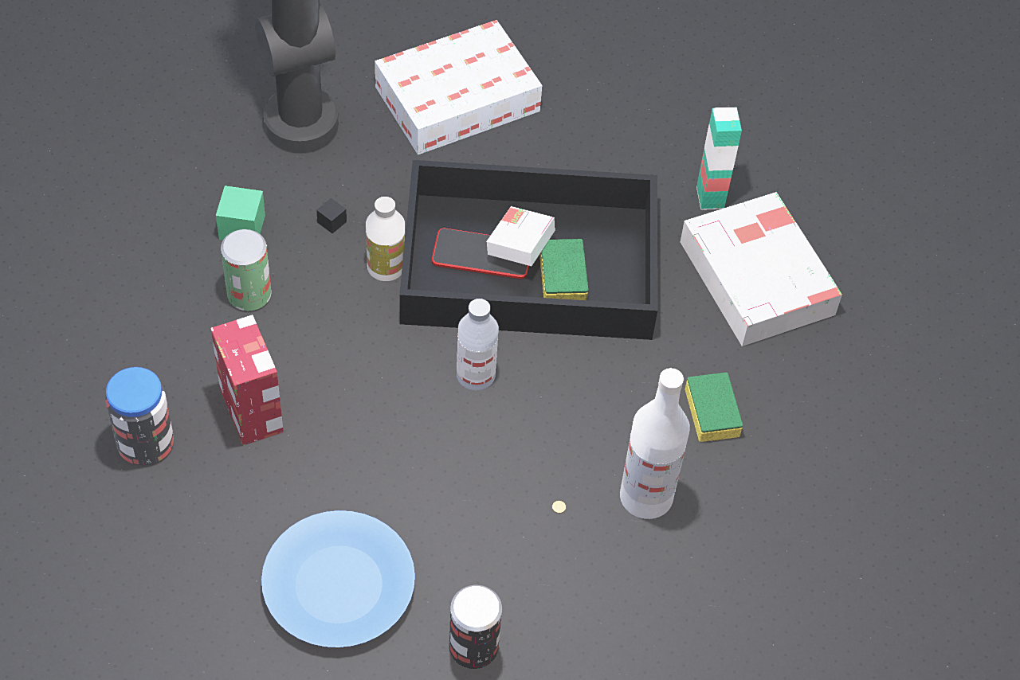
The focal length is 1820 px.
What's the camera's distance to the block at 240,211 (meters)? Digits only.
2.77
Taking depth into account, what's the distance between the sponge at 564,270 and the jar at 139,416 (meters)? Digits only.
0.68
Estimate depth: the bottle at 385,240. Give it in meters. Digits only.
2.69
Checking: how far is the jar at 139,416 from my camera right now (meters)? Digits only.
2.47
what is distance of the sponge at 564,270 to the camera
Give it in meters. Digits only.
2.76
